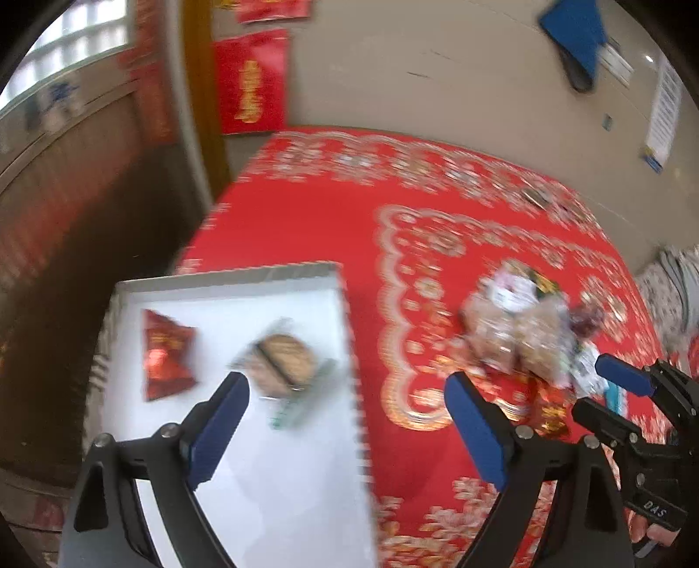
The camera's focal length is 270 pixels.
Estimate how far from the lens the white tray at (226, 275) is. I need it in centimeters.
approximately 21.8 centimeters
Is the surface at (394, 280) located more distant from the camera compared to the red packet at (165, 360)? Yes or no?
yes
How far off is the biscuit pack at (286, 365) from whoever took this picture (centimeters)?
approximately 18.7 centimeters
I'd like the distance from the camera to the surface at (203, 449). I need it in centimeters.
approximately 6.7 centimeters
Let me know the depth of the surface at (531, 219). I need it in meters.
approximately 0.384 meters
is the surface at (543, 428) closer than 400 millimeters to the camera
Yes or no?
yes
